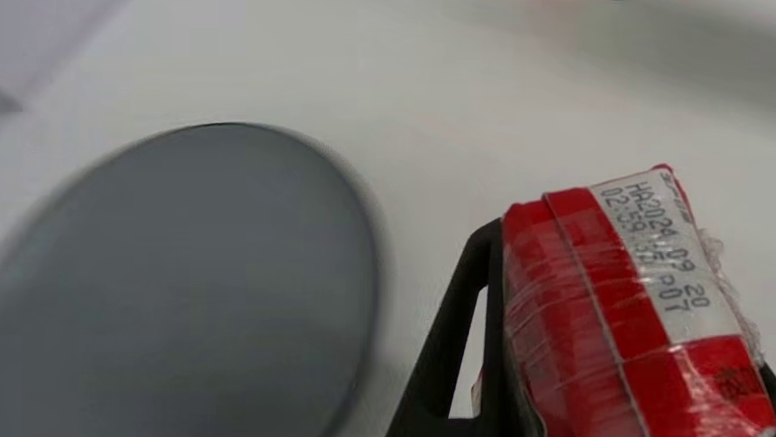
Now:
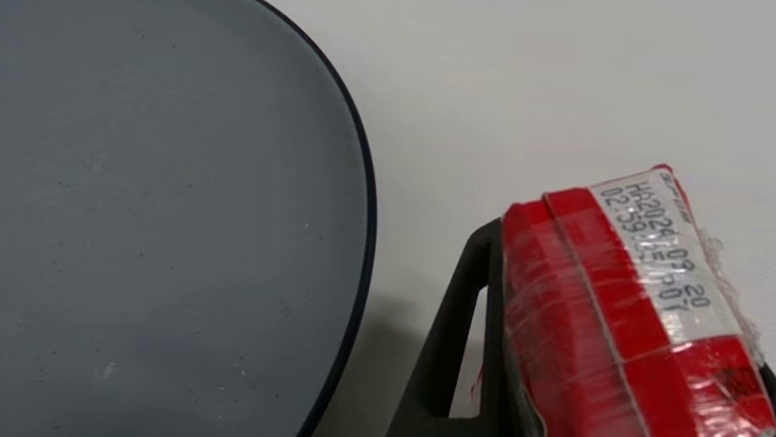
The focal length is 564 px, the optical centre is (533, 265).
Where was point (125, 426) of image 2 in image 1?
[229, 421]
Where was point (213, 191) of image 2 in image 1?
[289, 283]
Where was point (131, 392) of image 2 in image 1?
[234, 402]
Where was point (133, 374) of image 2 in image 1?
[236, 392]
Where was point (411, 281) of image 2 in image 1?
[394, 352]
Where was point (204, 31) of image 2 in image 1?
[295, 175]
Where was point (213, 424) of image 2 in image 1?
[273, 427]
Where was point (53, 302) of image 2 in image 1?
[200, 343]
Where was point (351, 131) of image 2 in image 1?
[369, 254]
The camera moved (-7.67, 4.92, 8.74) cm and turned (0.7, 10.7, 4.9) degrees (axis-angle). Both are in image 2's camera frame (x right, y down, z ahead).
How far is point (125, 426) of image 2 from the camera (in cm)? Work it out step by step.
In image 1: (229, 421)
Lens distortion: small
Corrected for the turn = (229, 421) rotated by (-0.7, -10.7, -4.9) degrees = (92, 483)
Shift in y = 483 - 426 = 57 px
Pixels from centre = 483 - 265 = 218 px
Depth = (focal length * move down - pixels from centre * move ahead) / shift = (564 * 4.92 - 218 * 8.74) / 57 = (2774.88 - 1905.32) / 57 = 869.56 / 57 = 15.3 cm
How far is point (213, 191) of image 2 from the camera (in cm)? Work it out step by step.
In image 1: (289, 283)
Lens distortion: small
Corrected for the turn = (289, 283) rotated by (-0.7, -10.7, -4.9) degrees = (154, 320)
Shift in y = 320 - 191 = 129 px
Pixels from centre = 320 - 265 = 55 px
Depth = (focal length * move down - pixels from centre * move ahead) / shift = (564 * 4.92 - 55 * 8.74) / 129 = (2774.88 - 480.7) / 129 = 2294.18 / 129 = 17.8 cm
